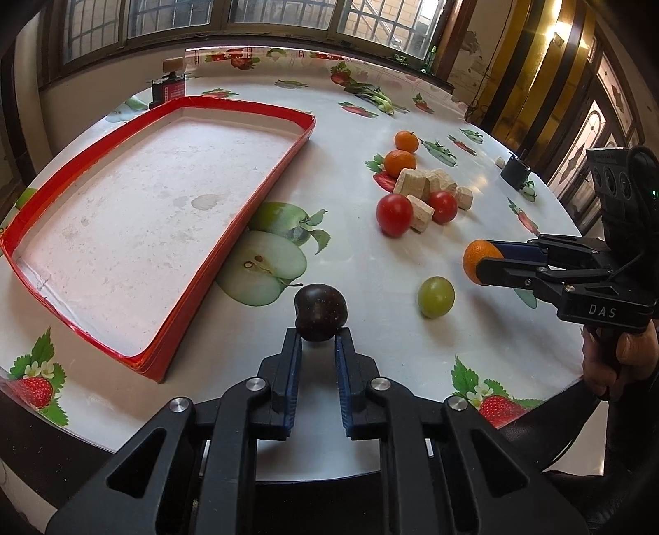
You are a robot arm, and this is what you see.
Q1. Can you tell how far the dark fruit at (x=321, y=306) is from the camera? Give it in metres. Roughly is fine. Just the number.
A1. 0.11

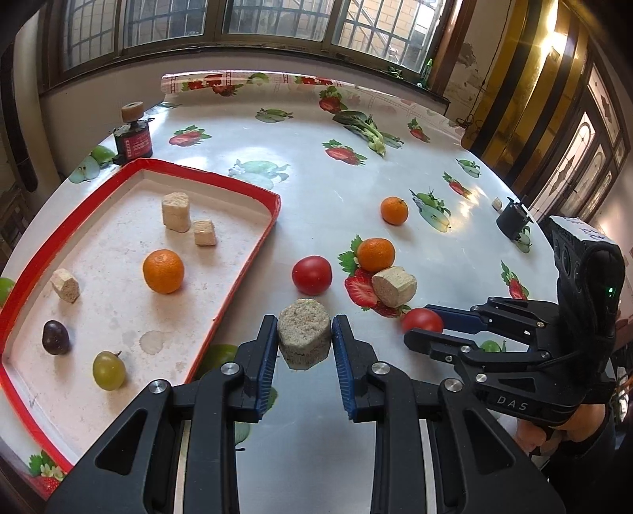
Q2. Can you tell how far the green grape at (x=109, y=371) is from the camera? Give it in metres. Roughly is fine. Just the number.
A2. 0.11

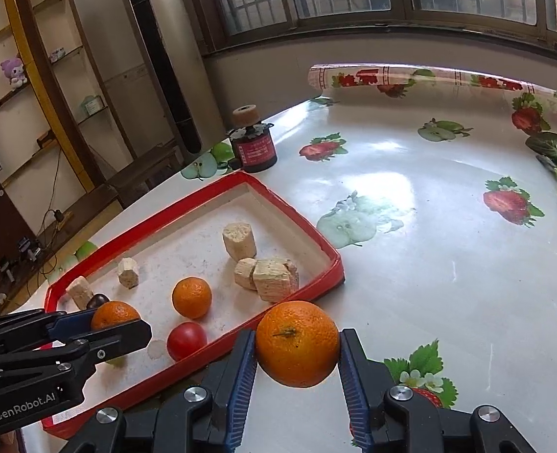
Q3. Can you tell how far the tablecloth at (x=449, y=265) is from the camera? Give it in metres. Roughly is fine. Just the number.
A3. 0.22

